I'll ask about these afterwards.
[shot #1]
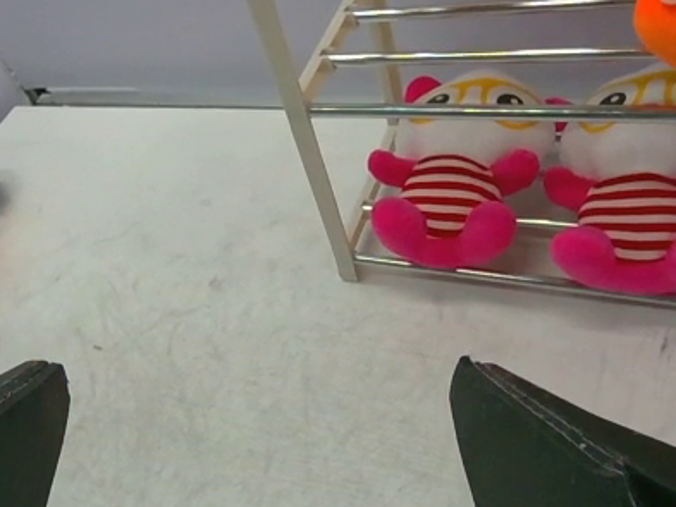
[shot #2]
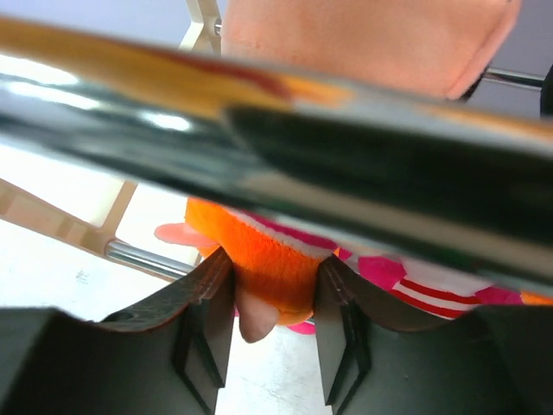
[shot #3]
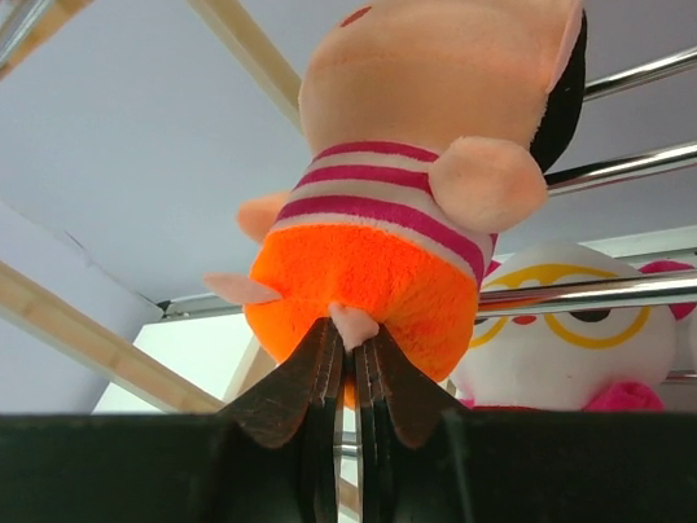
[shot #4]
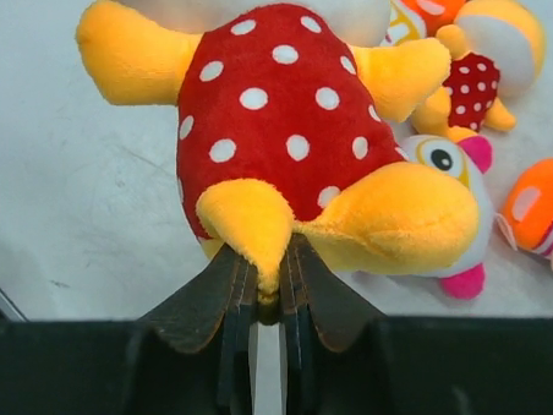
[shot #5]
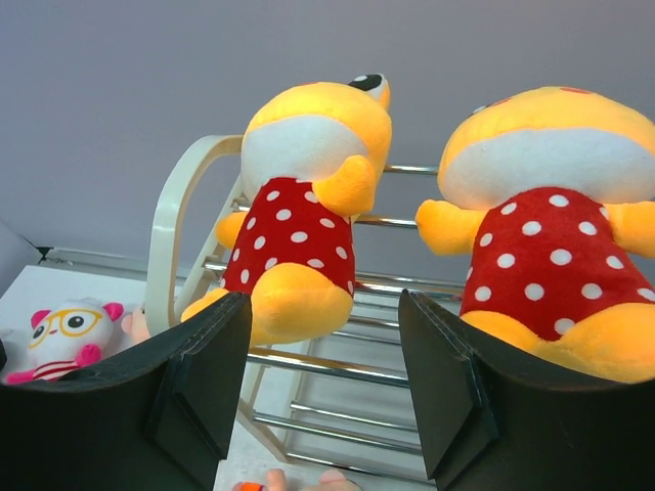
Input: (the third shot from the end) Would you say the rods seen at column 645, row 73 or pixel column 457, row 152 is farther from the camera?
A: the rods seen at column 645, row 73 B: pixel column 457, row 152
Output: A: the rods seen at column 645, row 73
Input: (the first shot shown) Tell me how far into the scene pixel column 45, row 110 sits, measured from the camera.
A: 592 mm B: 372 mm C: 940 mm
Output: C: 940 mm
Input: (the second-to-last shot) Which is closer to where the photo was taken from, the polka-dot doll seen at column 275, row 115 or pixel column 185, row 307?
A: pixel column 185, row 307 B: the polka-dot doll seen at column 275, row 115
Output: A: pixel column 185, row 307
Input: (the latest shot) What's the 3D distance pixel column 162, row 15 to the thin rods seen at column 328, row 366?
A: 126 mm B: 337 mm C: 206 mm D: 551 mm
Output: B: 337 mm
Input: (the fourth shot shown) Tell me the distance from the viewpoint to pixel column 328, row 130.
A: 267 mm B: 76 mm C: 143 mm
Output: C: 143 mm
